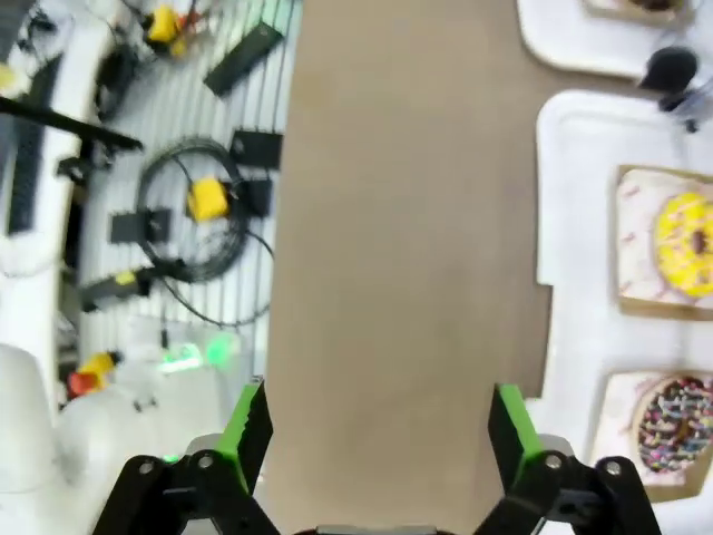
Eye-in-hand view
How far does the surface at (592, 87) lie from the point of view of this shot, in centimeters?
33.0cm

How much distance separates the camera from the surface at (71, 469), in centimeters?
31.1cm

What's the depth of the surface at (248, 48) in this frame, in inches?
23.1in

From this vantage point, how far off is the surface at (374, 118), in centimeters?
38.6cm

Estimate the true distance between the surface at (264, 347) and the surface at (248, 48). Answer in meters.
0.487m

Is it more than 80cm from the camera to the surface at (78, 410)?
no

